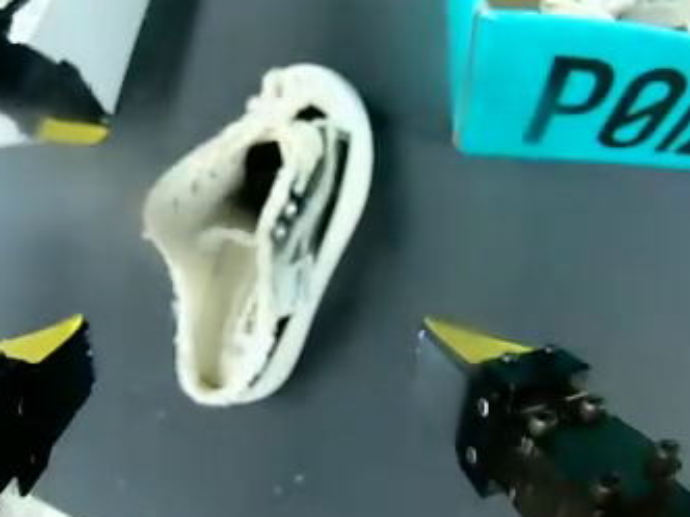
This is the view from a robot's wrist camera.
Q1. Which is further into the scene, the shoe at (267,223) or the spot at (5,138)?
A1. spot at (5,138)

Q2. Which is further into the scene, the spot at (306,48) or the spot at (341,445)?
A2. spot at (306,48)

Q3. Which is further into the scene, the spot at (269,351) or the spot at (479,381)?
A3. spot at (269,351)

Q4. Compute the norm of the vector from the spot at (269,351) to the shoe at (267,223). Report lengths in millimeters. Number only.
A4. 89

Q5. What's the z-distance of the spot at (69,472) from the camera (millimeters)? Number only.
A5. 313

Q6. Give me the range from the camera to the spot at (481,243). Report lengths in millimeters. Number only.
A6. 319

